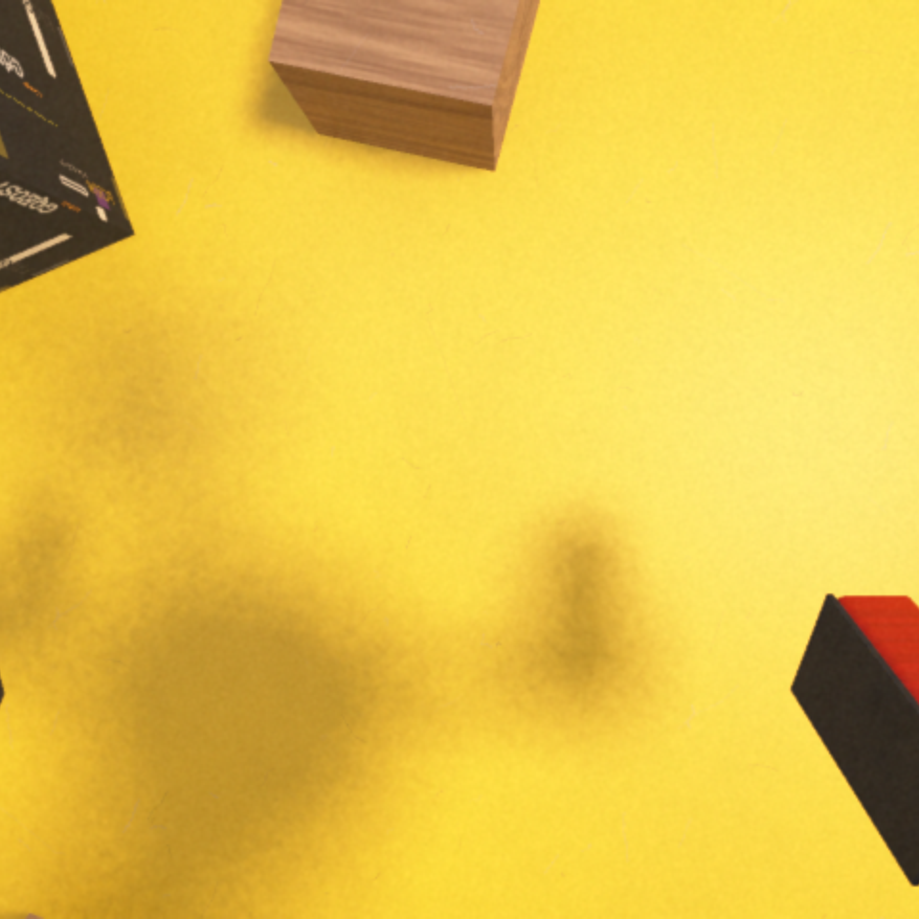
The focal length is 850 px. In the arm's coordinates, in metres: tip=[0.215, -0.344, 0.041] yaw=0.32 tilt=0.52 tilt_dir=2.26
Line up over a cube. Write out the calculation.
Cube: at (406, 71)
Going straight down, the gripper lands at: (449, 544)
Gap right in the picture ≈ -0.006 m
Gap up in the picture ≈ 0.091 m
Picture right, in the arm's axes = (cos(yaw), sin(yaw)) = (cos(0.32), sin(0.32)) = (0.949, 0.315)
Picture up, in the arm's axes = (-sin(yaw), cos(yaw)) = (-0.315, 0.949)
Move = gap right * picture right + gap up * picture up = -0.006 * (0.949, 0.315) + 0.091 * (-0.315, 0.949) = (-0.034, 0.084) m
Goal = tip + move = (0.215, -0.344) + (-0.034, 0.084) = (0.181, -0.260) m
Distance to move = sqrt((-0.034)^2 + 0.084^2) = 0.091 m
Lined up before the move (within 0.02 m)? 0.091 >= 0.02, so no
